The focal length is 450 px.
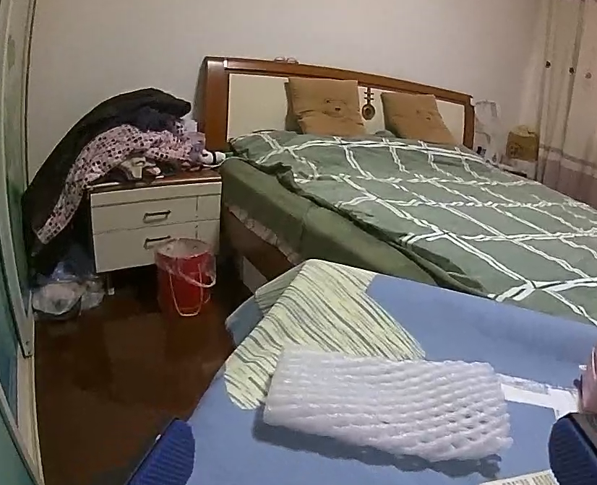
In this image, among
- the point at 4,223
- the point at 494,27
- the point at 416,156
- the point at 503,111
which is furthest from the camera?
the point at 503,111

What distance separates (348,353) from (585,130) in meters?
3.33

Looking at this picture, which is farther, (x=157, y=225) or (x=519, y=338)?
(x=157, y=225)

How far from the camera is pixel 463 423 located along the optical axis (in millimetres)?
231

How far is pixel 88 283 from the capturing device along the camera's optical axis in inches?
69.35

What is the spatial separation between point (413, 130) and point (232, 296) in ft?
4.77

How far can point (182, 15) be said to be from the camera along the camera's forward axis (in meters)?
1.95

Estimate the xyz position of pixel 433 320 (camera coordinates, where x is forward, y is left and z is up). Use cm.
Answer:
(34.7, -11.0, -6.3)

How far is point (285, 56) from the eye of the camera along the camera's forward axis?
7.461 ft

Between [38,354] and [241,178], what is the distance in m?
1.09

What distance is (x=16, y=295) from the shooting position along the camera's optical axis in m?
1.32

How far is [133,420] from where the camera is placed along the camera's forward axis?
1.22 metres

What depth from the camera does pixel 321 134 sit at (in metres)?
2.13

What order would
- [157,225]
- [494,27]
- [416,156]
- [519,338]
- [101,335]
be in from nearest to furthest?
[519,338], [101,335], [157,225], [416,156], [494,27]

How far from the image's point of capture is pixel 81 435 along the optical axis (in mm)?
1122

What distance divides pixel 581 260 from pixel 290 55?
1.80 meters

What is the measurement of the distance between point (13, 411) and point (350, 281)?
117.2 cm

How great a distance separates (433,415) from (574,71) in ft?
11.56

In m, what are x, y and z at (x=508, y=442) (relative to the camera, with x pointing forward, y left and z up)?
(0.212, -0.117, -0.112)

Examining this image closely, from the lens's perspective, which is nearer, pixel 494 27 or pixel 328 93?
pixel 328 93

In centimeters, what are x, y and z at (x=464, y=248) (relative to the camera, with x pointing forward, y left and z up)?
(110.1, -42.9, -1.0)

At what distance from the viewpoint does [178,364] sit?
59.19 inches

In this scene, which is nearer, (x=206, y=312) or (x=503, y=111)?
(x=206, y=312)
